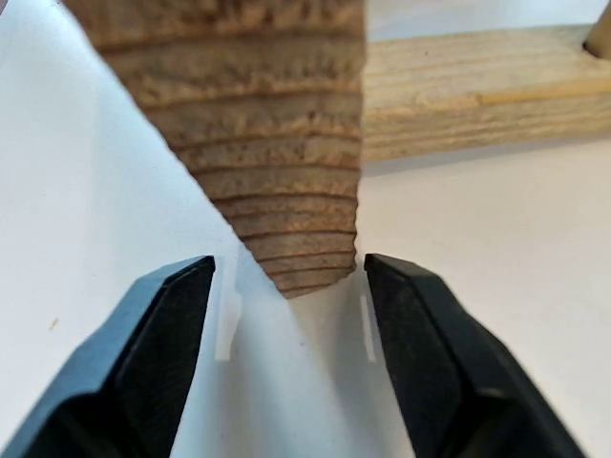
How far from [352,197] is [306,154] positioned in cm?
1.8

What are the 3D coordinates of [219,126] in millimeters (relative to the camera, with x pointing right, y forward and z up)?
(-15, 56, 23)

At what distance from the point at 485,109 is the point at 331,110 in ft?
0.300

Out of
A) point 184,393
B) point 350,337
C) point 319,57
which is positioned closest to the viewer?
point 319,57

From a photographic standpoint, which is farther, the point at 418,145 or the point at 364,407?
the point at 418,145

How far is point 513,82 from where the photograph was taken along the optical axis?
113 millimetres

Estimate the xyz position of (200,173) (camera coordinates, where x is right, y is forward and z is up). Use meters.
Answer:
(-0.021, 0.061, 0.015)

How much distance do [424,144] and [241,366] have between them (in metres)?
0.113

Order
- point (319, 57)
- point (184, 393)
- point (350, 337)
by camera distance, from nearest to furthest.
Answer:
point (319, 57), point (184, 393), point (350, 337)

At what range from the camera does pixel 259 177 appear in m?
0.063

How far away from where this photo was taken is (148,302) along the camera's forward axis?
65 mm

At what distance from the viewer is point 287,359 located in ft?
0.321

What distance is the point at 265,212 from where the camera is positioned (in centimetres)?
7.1

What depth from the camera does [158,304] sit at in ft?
0.216

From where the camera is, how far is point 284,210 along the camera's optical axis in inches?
2.78

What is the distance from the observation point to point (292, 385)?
0.309 ft

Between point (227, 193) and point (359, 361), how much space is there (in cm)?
6.9

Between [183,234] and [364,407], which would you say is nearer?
[364,407]

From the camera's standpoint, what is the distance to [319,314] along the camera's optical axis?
10.4 cm

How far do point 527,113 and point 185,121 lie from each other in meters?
0.134

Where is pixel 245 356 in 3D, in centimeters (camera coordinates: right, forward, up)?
(-1.8, 9.9, -3.8)

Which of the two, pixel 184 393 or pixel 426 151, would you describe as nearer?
pixel 184 393

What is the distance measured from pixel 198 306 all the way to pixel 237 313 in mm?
23
